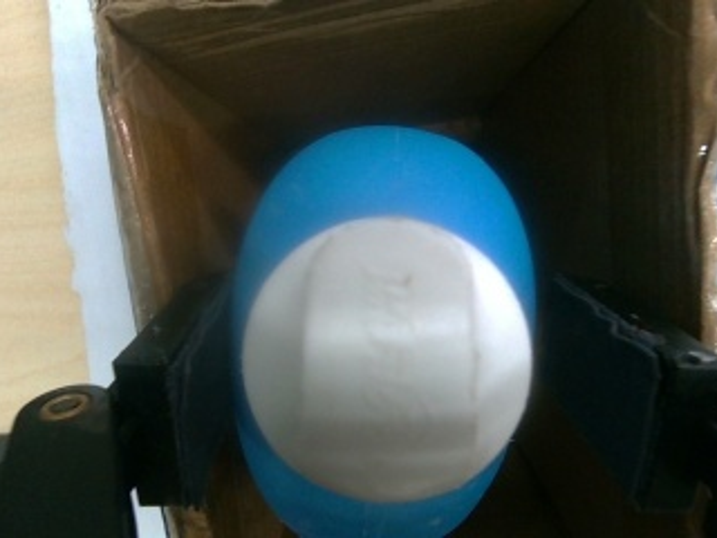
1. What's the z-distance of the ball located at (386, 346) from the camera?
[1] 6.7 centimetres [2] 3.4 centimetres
[1]
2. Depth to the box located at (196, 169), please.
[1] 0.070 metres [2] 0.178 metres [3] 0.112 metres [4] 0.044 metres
[3]
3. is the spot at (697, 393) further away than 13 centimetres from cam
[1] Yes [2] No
[2]
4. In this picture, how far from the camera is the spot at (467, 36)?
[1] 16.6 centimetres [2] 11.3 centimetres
[2]
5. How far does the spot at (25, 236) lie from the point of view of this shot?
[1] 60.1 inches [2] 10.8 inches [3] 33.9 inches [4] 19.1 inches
[2]
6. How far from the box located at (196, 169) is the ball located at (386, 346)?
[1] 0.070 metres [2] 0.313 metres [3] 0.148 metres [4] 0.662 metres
[1]
